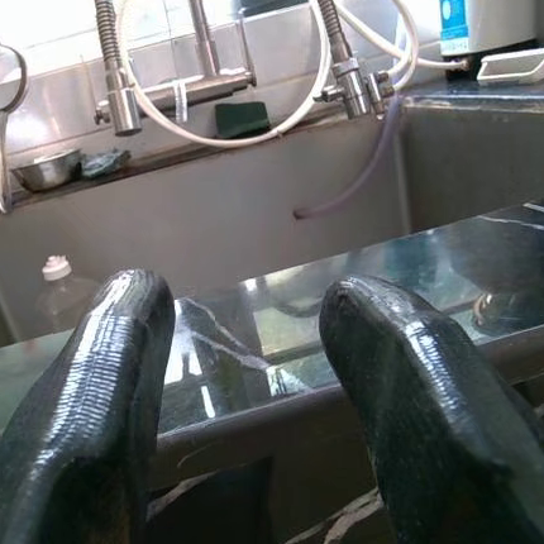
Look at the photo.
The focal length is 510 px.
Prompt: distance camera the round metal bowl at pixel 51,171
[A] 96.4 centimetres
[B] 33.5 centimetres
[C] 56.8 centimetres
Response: C

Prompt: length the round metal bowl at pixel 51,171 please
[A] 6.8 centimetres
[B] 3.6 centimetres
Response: A

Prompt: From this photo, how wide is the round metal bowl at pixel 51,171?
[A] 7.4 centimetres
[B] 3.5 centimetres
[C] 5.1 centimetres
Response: B

